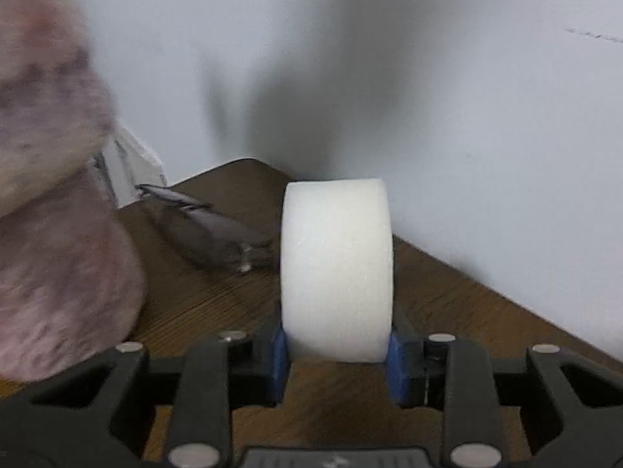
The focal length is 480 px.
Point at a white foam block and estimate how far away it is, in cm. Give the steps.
Location: (337, 237)
Edge pixels: (336, 181), (336, 360)
Apparent size = 360 - 181 = 179 px
True size: about 4.6 cm
Depth = focal length * true size / apparent size = 480 * 4.6 / 179 = 12.3 cm
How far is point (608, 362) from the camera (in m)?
0.17
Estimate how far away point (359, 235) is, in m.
0.12
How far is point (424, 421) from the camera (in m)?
0.16
